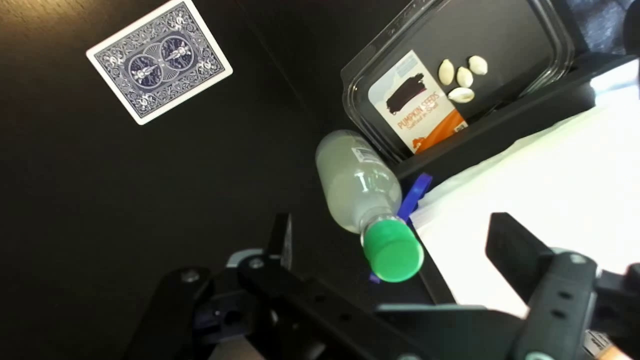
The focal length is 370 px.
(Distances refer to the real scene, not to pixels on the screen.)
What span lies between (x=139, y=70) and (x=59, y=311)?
255 mm

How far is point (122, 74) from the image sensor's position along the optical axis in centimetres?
28.4

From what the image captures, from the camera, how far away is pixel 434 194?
0.268 m

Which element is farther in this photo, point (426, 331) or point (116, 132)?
point (116, 132)

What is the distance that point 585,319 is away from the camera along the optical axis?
0.275ft

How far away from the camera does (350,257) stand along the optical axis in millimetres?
365

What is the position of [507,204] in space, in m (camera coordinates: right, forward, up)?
(0.126, 0.250, -0.015)

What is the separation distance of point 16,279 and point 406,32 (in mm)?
411

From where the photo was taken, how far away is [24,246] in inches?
13.02

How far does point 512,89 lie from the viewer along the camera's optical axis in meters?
0.309

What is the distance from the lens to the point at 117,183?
316mm

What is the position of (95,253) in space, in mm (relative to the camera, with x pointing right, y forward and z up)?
(-210, 339, -65)

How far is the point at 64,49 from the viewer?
27.4 cm

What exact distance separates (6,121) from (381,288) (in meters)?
0.362

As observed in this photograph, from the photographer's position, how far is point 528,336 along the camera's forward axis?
0.245 ft

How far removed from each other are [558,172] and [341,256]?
7.83 inches

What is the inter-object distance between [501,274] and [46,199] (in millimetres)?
353

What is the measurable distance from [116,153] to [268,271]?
0.255 meters

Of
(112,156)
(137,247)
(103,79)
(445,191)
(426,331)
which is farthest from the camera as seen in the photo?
(137,247)

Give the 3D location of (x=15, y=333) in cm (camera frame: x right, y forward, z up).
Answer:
(-30.5, 36.6, -15.0)

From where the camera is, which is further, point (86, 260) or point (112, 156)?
point (86, 260)

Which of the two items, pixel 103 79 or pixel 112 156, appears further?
pixel 112 156

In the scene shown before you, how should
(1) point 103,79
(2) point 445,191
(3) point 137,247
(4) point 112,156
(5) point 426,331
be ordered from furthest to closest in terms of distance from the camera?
(3) point 137,247 → (4) point 112,156 → (1) point 103,79 → (2) point 445,191 → (5) point 426,331
